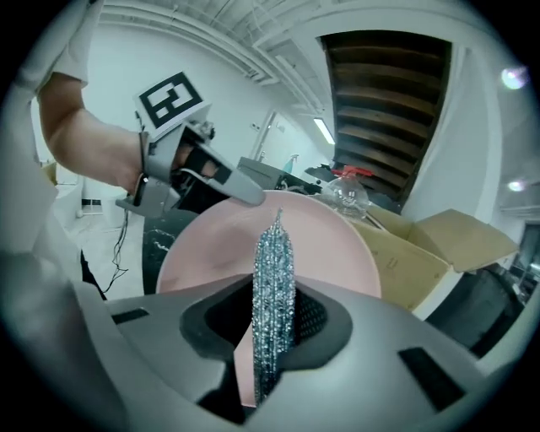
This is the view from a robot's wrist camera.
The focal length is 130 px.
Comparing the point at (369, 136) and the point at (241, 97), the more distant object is the point at (241, 97).
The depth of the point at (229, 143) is 2.04m.
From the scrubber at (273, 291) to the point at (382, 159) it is 2.17m.
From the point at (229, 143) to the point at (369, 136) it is 2.19m.
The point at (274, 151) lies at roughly 2.73m from the camera.
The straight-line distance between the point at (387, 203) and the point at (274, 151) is 2.43m.
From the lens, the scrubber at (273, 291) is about 0.07m away.
